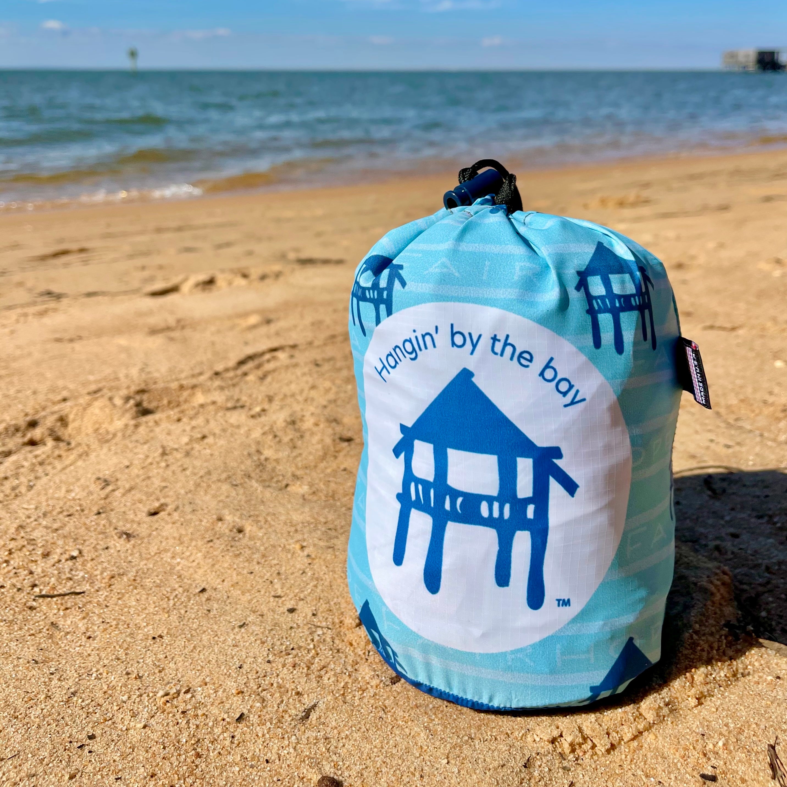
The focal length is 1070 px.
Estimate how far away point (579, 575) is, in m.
0.37
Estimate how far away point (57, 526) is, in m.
0.50
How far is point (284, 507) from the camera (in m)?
0.52
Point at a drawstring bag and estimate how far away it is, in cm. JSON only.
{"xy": [516, 452], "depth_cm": 36.6}
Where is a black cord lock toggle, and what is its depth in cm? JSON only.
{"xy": [485, 186], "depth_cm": 43.0}
